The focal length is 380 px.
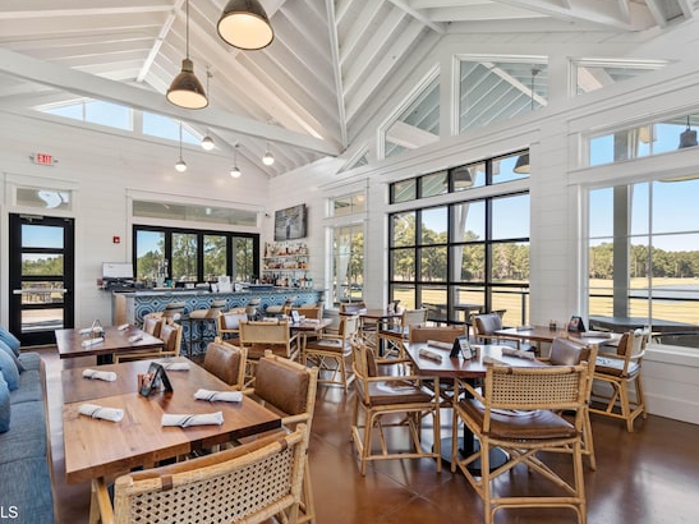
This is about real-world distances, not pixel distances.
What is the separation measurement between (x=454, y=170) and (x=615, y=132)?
6.64ft

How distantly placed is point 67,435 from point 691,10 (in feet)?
19.1

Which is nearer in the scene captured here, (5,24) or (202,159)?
(5,24)

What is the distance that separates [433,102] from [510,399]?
5.25 meters

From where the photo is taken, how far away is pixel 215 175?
8858mm

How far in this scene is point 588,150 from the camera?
180 inches

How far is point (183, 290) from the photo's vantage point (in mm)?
6353

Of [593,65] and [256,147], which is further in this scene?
[256,147]

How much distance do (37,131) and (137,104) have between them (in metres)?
3.15

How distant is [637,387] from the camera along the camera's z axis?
388 centimetres

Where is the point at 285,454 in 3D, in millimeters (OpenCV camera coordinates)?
(-212, 630, 1231)

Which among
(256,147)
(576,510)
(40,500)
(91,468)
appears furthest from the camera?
(256,147)

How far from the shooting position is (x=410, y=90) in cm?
641

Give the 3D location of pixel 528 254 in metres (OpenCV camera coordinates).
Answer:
(2.30, -0.09, 5.08)

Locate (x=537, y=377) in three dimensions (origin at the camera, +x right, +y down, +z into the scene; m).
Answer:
(1.04, 0.65, 2.19)

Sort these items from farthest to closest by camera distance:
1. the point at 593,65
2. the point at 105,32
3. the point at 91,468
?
the point at 105,32, the point at 593,65, the point at 91,468

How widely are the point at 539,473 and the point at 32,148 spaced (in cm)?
881

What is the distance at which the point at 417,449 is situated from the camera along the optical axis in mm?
2821

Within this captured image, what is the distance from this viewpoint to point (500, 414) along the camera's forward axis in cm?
251

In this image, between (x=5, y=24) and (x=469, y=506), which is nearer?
(x=469, y=506)

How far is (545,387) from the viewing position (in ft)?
7.26

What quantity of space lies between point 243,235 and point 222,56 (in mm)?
4062

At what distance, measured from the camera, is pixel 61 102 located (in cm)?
697
